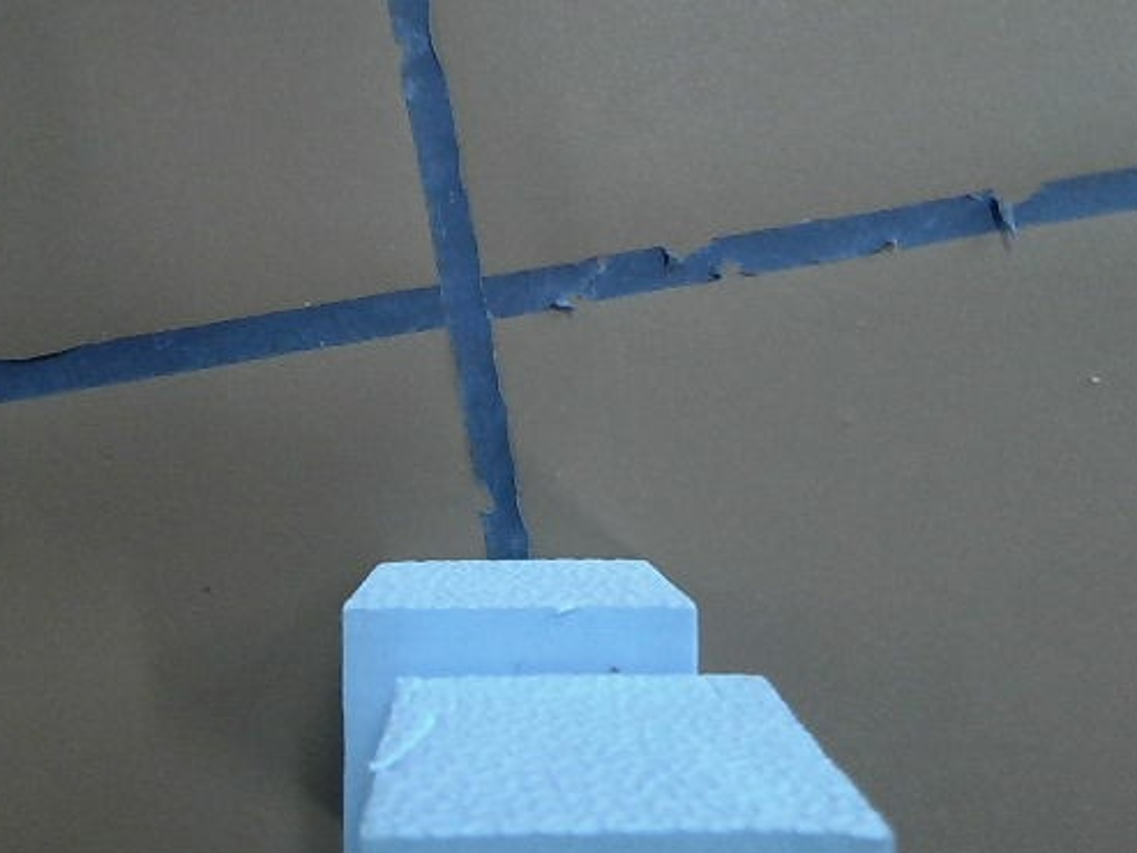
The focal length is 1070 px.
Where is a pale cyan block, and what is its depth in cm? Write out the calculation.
Pixel: (593, 780)
Endpoints: (374, 780), (847, 780)
Apparent size = 847 - 374 = 473 px
Real size ~ 5.6 cm
Distance = focal length * real size / apparent size = 1070 * 5.6 / 473 = 12.7 cm
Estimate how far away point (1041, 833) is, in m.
0.237
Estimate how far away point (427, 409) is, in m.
0.241
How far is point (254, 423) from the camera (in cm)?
23.9
